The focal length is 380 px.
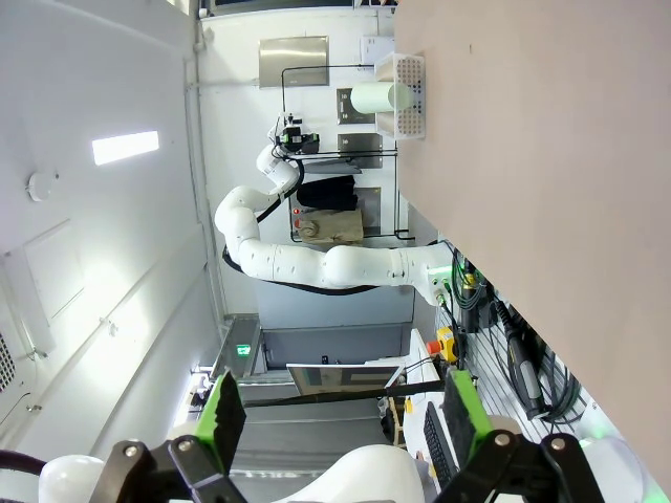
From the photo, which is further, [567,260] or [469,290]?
[469,290]

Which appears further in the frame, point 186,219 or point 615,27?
point 186,219

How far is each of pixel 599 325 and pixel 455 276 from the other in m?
0.721

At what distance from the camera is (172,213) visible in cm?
333.1

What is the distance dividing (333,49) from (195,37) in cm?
156.9

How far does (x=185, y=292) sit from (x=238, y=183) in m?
1.401

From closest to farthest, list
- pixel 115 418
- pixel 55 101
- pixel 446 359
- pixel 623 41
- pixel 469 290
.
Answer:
pixel 623 41 < pixel 469 290 < pixel 446 359 < pixel 55 101 < pixel 115 418

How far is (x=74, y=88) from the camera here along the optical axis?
170.3 cm

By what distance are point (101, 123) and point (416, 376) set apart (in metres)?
2.414

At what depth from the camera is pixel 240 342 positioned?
4441mm

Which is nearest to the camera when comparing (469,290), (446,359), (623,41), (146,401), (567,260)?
(623,41)

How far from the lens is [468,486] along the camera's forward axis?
7.3 centimetres

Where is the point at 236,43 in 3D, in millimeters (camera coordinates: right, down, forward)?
(-1127, -2421, 3595)

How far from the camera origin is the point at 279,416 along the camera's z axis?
3.232 m

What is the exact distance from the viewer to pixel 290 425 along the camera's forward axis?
122.94 inches

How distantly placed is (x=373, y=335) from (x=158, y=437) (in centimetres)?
290.6

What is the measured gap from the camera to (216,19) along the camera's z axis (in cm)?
347.5

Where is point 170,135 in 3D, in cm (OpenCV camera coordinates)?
(-159.3, -120.5, 321.4)

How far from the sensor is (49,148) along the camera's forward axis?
5.122 ft

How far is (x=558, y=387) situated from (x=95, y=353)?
2393 millimetres

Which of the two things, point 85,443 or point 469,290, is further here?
point 85,443

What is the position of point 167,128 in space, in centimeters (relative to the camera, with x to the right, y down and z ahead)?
(-159.7, -125.4, 313.6)

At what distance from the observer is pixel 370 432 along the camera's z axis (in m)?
3.073
